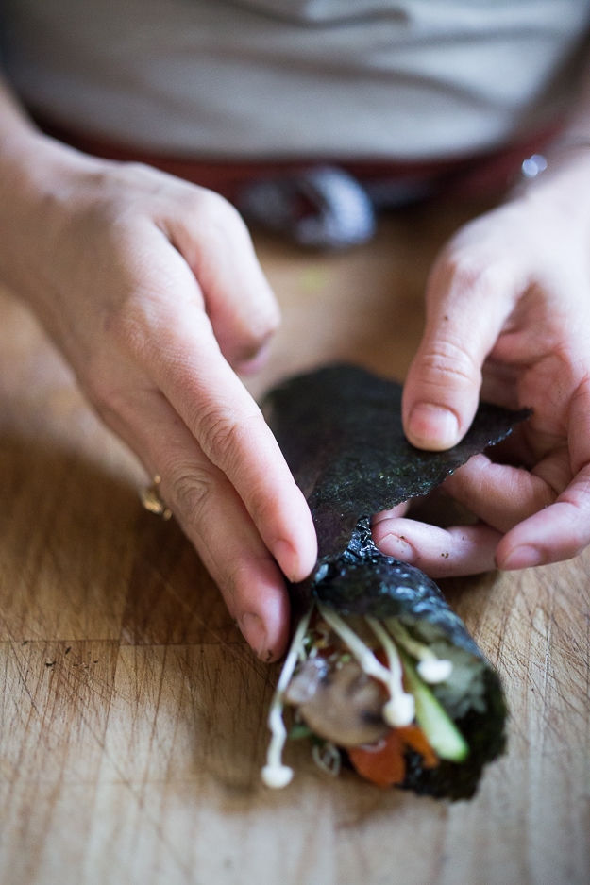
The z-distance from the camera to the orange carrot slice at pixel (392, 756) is 30.5cm.
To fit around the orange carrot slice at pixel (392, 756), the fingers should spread 1.3cm.
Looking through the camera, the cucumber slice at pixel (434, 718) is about 30.0cm away.
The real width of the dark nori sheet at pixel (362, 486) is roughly 8.8cm.
